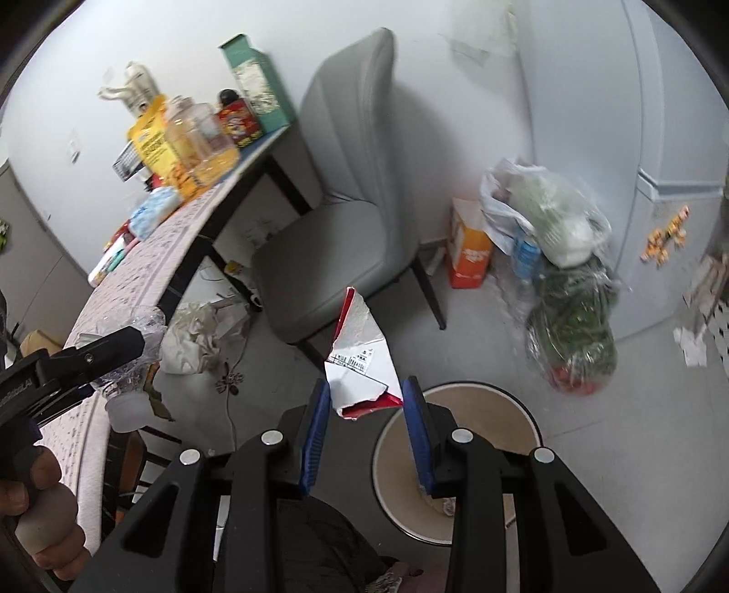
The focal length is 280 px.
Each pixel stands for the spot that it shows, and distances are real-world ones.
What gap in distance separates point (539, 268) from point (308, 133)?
760 mm

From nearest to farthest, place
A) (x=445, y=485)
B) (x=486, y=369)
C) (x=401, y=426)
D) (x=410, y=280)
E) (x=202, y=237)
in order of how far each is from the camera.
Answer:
(x=445, y=485) → (x=202, y=237) → (x=401, y=426) → (x=486, y=369) → (x=410, y=280)

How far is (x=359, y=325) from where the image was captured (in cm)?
16.1

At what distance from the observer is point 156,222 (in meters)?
0.465

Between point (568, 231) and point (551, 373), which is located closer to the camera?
point (568, 231)

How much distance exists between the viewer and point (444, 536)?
0.277m

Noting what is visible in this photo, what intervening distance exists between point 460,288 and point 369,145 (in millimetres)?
713

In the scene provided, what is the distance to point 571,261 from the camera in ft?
1.679

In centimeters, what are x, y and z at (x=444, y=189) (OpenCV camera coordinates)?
(28.7, -44.1, 90.9)

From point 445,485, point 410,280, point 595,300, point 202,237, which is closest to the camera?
point 445,485

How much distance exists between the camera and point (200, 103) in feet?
1.234

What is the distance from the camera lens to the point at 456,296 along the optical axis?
3.285 ft

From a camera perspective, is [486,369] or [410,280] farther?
[410,280]

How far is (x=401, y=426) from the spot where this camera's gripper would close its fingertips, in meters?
0.314

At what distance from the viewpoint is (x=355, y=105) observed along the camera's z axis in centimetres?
54.5

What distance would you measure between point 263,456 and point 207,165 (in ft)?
1.980

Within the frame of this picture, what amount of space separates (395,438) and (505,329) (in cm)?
64.1

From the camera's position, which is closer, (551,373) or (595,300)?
(595,300)

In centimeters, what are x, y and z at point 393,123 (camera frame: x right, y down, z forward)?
(5.2, -33.8, 41.7)

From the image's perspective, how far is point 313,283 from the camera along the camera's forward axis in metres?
0.627

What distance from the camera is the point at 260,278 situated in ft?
2.409

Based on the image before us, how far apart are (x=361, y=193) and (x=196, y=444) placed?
122.8 centimetres

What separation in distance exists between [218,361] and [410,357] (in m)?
0.953

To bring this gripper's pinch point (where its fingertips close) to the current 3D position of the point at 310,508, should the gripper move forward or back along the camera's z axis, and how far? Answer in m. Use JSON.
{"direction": "forward", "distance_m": 0.169}

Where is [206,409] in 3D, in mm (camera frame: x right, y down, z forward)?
(-737, 449, 1095)

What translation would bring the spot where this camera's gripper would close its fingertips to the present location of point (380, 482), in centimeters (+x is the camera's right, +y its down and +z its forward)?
(2.1, 20.5, 21.7)

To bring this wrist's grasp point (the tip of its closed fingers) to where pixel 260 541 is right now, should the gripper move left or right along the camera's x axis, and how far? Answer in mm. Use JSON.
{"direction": "left", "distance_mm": 22}
